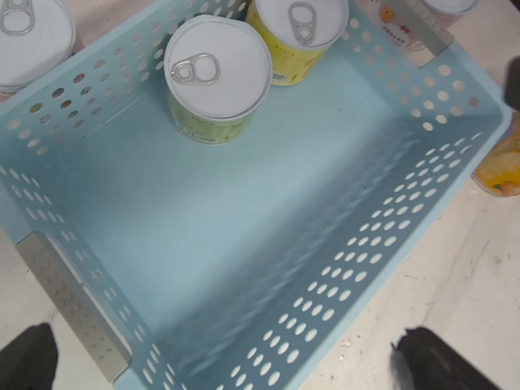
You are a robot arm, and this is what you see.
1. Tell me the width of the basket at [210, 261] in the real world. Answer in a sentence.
I'd estimate 295 millimeters.
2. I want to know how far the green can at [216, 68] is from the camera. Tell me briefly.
Around 247 millimeters.
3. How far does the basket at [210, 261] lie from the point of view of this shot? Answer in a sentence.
The basket at [210, 261] sits about 272 millimeters away.
